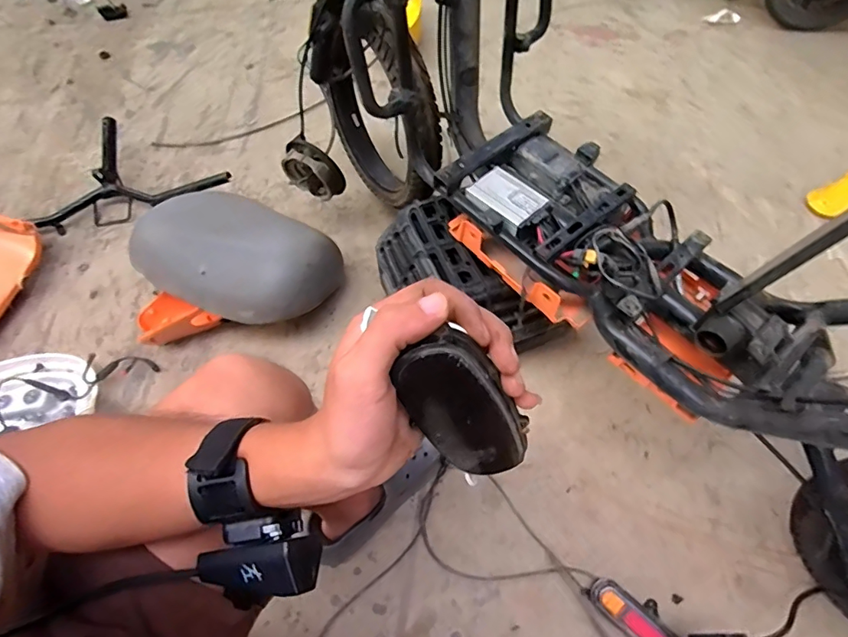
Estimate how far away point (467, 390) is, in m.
0.256
